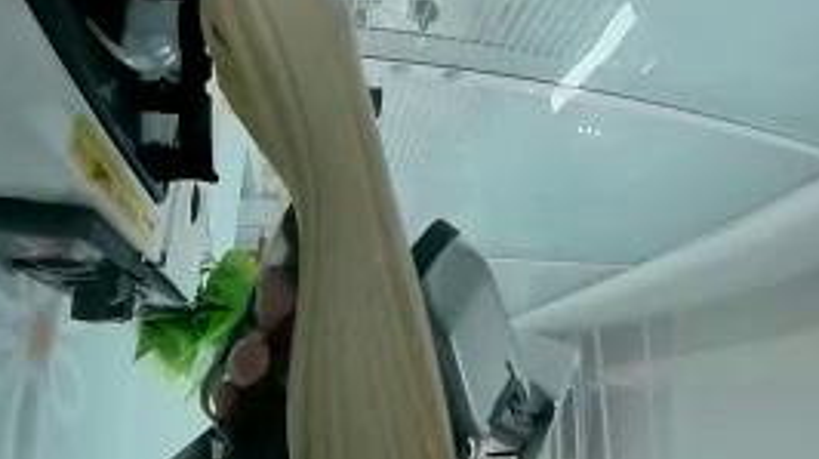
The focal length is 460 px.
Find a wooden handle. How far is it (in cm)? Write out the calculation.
Location: (364, 395)
Edge pixels: (290, 400), (435, 370)
Size in pixels = sqrt((435 - 290)^2 + (400 - 370)^2) = 148 px
True size: about 2.5 cm
Depth = focal length * true size / size in pixels = 460 * 2.5 / 148 = 7.8 cm
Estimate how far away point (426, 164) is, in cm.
113.3
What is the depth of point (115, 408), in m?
0.306
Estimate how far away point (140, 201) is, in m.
0.158
